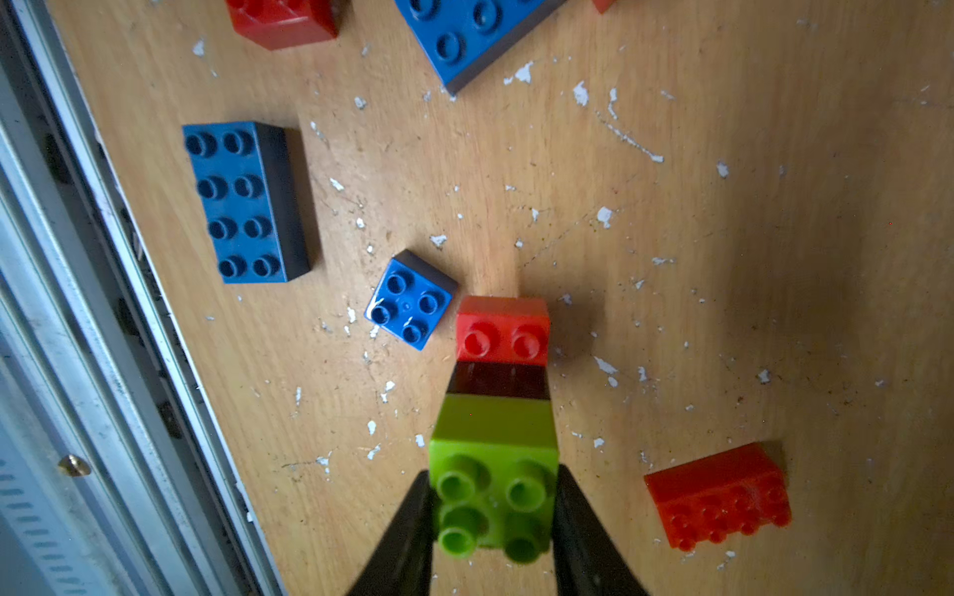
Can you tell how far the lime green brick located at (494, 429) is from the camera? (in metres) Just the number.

0.084

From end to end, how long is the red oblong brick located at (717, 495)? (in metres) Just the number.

0.064

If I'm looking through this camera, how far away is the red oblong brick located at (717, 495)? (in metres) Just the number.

0.175

